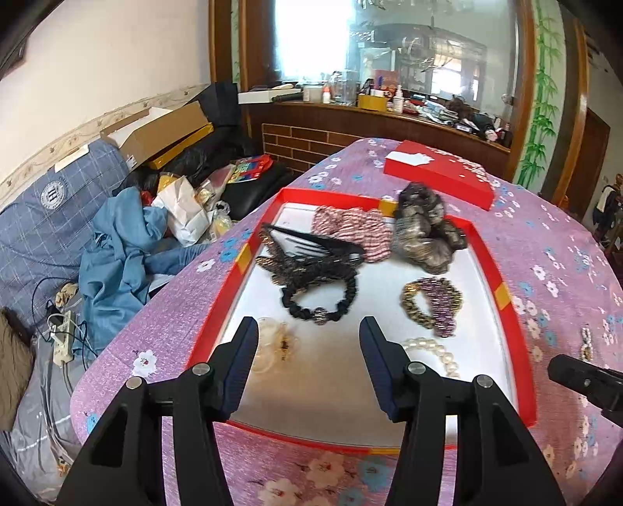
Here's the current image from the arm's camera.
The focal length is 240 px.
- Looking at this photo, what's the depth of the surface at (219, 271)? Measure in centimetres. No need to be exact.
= 23
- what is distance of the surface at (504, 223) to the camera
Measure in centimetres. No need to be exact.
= 34
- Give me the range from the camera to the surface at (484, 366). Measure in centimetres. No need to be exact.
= 15
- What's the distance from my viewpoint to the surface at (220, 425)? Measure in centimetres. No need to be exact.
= 13
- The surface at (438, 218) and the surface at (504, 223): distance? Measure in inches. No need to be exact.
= 11
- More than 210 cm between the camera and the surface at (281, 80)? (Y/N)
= N
